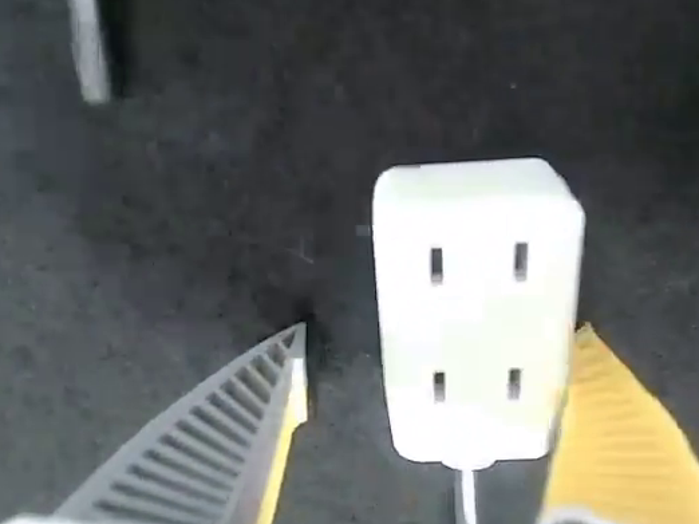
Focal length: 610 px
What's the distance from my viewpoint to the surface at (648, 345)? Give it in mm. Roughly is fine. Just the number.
115
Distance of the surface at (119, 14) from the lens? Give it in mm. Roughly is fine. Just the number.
94
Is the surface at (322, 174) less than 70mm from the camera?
no
